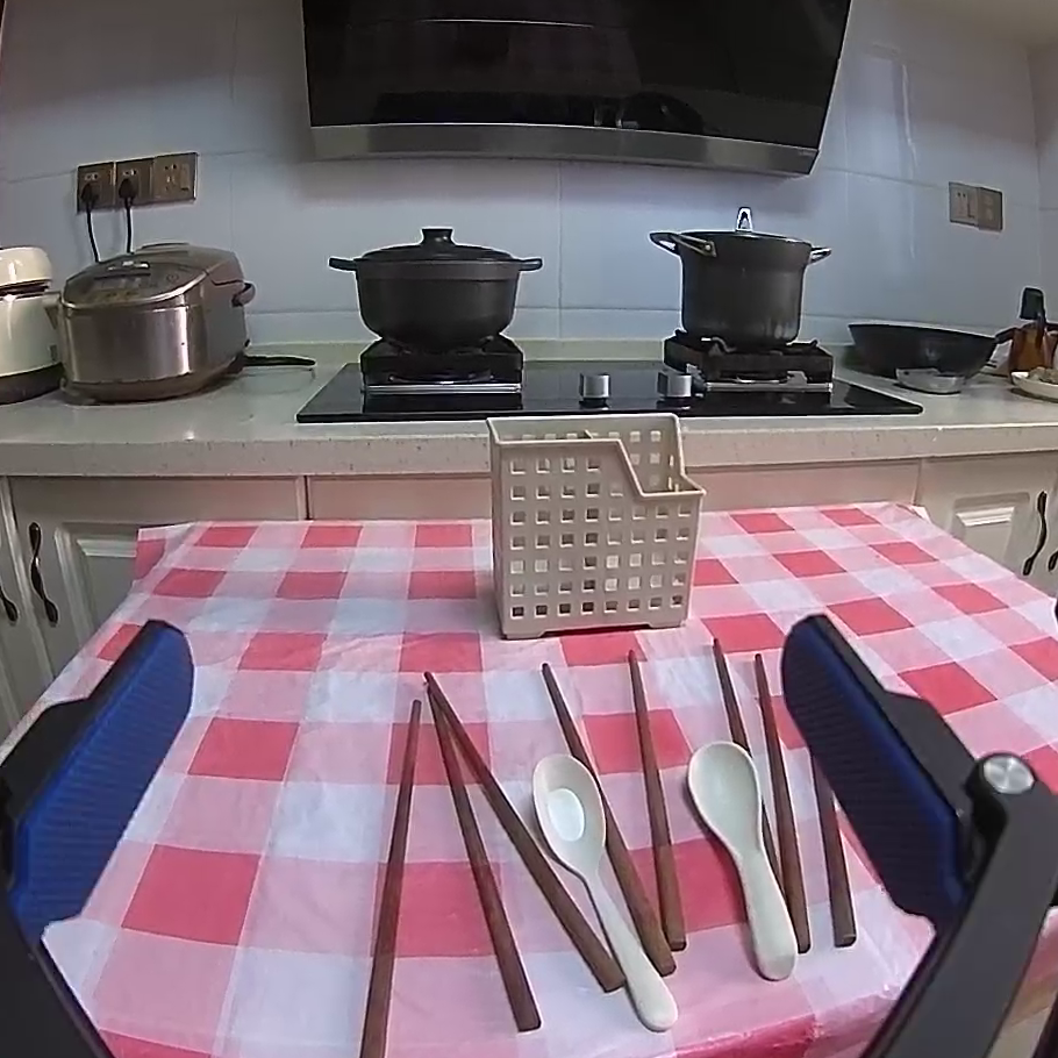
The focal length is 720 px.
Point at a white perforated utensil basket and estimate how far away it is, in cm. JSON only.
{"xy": [597, 502], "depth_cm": 48.5}
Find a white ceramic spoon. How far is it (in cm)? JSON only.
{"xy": [564, 791], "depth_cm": 32.3}
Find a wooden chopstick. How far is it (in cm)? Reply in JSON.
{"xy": [526, 843], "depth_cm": 29.9}
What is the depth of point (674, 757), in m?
0.361
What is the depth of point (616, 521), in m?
0.490
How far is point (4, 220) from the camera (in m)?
1.194
